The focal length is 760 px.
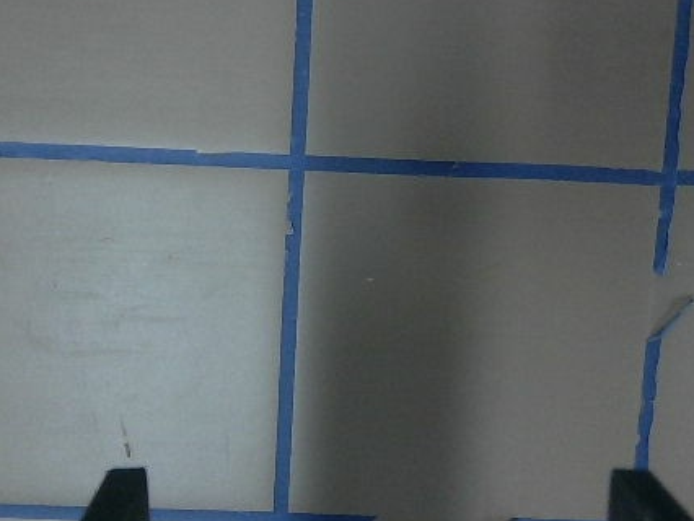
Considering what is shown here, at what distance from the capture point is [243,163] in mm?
475

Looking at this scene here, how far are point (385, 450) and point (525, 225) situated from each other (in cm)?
17.5

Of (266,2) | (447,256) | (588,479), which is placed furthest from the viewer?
(588,479)

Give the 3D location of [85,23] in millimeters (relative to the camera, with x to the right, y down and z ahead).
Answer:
(-162, -147, 454)

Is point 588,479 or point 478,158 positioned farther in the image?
point 588,479

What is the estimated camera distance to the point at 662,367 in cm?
51.6

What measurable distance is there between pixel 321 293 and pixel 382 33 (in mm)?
170

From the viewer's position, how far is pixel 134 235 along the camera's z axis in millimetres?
478

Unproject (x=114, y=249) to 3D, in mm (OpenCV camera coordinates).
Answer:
(-149, -7, 478)

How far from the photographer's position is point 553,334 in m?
0.51

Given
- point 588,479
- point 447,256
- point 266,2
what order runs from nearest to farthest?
point 266,2 < point 447,256 < point 588,479

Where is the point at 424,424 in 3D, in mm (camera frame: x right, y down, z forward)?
(51, 108, 511)

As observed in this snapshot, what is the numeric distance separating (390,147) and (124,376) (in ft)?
0.75

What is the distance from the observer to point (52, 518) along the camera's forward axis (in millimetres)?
505

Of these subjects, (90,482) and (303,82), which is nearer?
(303,82)

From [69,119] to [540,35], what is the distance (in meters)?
0.30

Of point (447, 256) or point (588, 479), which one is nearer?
point (447, 256)

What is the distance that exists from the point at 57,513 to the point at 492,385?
301 mm

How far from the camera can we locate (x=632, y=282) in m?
0.51

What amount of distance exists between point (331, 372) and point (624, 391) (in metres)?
0.20

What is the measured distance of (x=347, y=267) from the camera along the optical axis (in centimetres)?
49.1

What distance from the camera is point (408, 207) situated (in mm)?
487

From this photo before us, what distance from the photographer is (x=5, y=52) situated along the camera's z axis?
17.86 inches
